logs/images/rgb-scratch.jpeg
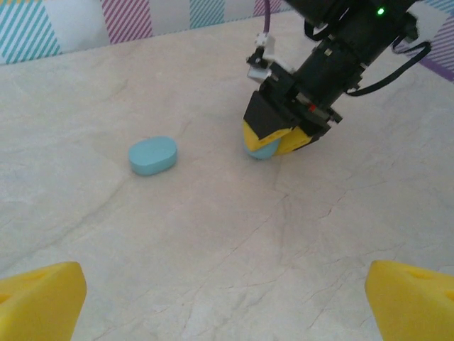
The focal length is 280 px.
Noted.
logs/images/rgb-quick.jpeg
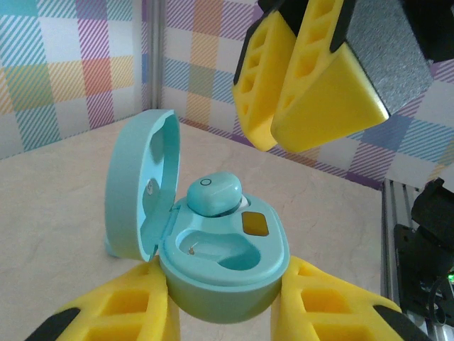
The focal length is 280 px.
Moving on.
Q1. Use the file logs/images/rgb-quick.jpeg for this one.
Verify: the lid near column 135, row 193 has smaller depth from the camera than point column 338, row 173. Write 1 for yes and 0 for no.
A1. 1

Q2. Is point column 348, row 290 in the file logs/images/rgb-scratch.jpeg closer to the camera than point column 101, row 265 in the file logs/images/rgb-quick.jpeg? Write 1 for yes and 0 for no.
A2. 1

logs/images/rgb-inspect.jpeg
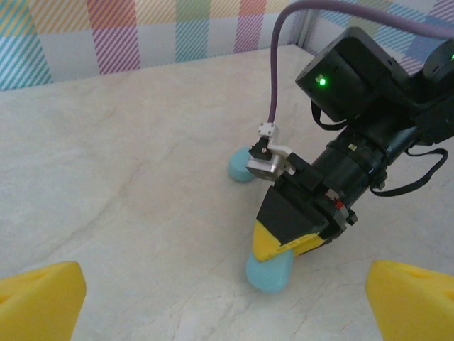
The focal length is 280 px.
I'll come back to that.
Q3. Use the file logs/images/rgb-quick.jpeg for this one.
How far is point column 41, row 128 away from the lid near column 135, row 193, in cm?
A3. 69.4 cm

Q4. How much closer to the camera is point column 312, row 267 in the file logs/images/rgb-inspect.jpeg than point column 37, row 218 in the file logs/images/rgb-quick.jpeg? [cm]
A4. 11.2 cm

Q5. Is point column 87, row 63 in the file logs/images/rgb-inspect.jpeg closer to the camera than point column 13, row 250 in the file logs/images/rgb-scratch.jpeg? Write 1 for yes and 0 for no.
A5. 0

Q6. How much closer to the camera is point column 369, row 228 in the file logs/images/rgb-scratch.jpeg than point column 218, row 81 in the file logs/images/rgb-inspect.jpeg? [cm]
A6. 27.2 cm

